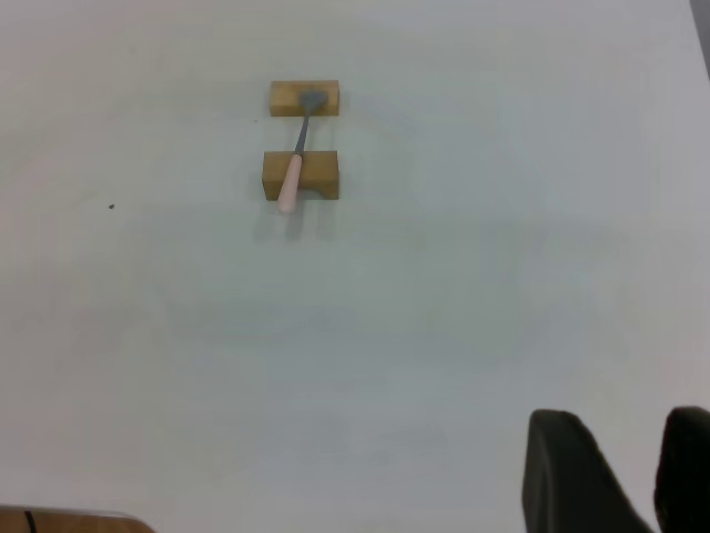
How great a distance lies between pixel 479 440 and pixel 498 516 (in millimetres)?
50

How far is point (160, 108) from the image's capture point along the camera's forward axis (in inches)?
23.80

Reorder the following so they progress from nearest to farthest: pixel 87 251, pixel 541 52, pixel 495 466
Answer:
pixel 495 466, pixel 87 251, pixel 541 52

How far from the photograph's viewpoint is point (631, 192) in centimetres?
56.1

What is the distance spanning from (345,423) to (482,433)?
9.5 centimetres

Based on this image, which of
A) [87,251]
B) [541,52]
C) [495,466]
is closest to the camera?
[495,466]

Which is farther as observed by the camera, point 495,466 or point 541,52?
point 541,52

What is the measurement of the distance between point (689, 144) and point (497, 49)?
18.9 centimetres

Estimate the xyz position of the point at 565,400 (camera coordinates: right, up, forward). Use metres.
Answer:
(0.153, -0.091, 0.481)

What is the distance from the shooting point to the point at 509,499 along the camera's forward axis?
45.0cm

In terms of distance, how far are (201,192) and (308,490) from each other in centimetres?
25.8

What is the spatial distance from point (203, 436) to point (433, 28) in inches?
16.96

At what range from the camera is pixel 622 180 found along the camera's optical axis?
567 mm

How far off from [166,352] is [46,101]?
27.5cm

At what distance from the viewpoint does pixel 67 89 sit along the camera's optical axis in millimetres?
615

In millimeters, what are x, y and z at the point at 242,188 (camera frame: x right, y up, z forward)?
(-89, 70, 566)

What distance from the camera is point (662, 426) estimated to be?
18.55 inches

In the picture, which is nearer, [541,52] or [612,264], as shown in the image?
[612,264]

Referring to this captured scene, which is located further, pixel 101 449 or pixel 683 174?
pixel 683 174

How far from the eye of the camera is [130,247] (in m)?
0.540

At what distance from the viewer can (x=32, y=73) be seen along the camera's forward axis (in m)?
0.624

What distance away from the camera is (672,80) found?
0.617 metres

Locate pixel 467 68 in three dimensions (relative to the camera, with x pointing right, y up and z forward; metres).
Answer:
(0.109, 0.188, 0.625)
